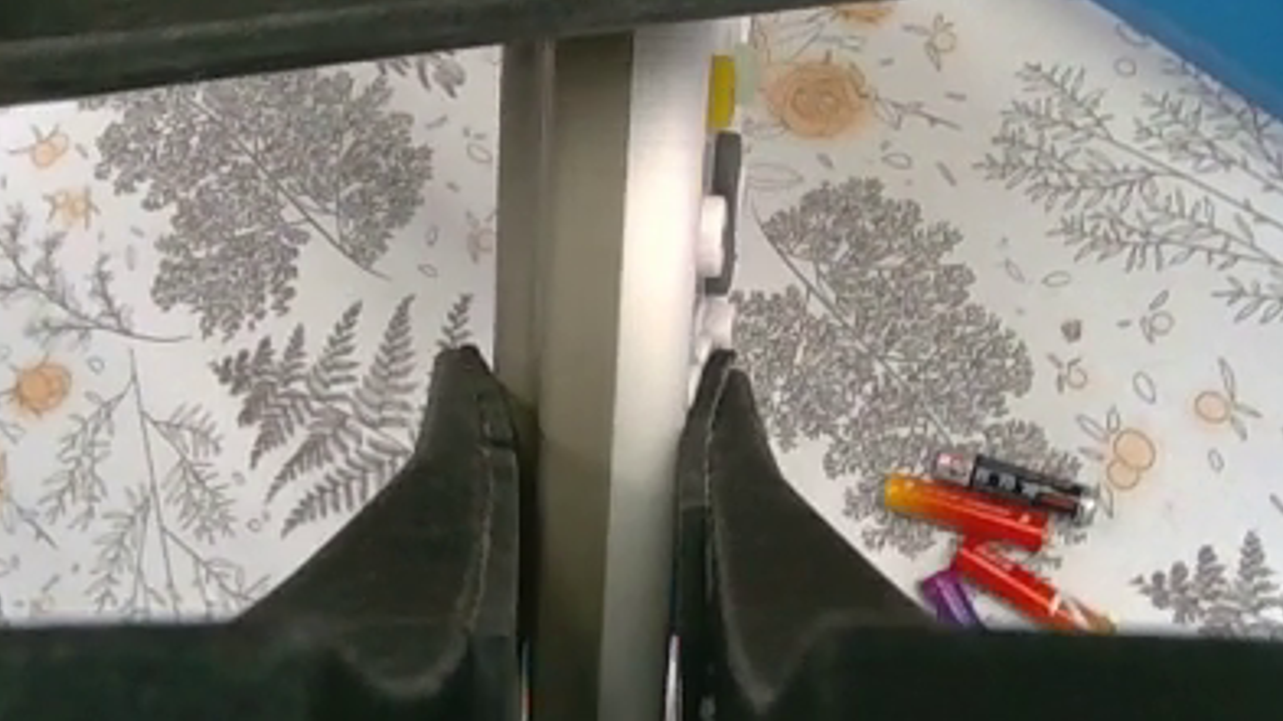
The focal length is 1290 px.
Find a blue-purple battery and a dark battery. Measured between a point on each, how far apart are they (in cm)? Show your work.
Blue-purple battery: at (945, 592), depth ~ 8.4 cm
Dark battery: at (974, 471), depth ~ 34.4 cm
Offset across the image ~ 8.3 cm
Depth offset = 34.4 - 8.4 = 26.0 cm
Total distance = sqrt(offset across the image**2 + depth offset**2) = sqrt(8.3**2 + 26.0**2) = 27.3 cm
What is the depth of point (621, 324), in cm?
11.5
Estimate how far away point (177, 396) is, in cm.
41.8
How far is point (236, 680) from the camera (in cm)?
4.1
